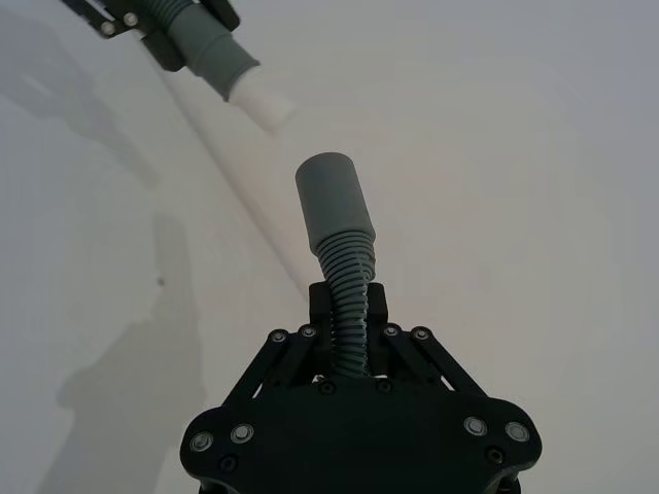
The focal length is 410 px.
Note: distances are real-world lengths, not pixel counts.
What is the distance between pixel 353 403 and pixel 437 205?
24.5 cm

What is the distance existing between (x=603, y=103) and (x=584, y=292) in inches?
7.00

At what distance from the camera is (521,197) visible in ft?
1.107

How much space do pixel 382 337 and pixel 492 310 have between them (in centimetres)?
19.4

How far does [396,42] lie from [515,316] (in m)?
0.245

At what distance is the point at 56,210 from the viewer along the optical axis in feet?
0.823

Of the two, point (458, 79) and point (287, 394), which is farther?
point (458, 79)

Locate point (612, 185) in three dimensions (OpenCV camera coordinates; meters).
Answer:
(0.242, -0.053, 0.346)

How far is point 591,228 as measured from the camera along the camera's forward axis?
0.334 m

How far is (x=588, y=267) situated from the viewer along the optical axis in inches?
12.87

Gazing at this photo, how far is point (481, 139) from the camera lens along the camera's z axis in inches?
13.64

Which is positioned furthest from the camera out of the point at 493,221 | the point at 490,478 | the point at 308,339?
the point at 493,221

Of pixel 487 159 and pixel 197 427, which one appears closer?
pixel 197 427

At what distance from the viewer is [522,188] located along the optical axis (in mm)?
340

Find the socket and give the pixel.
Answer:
(332, 201)

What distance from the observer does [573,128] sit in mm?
358

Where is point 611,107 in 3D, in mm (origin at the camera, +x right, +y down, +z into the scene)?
(254, -127, 363)

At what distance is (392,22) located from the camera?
1.119 ft
